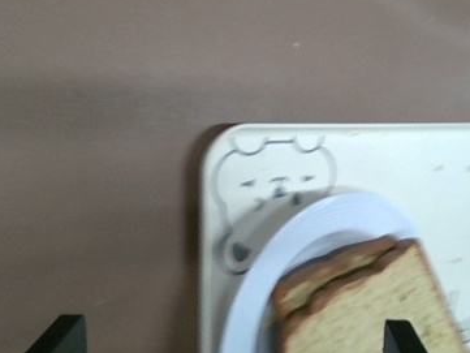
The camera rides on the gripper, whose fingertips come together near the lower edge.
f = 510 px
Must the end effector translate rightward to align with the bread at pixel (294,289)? Yes.
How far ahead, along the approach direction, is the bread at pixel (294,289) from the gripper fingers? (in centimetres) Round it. About 20 centimetres.
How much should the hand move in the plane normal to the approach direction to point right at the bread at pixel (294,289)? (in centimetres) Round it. Right: 3 centimetres, down: 5 centimetres.
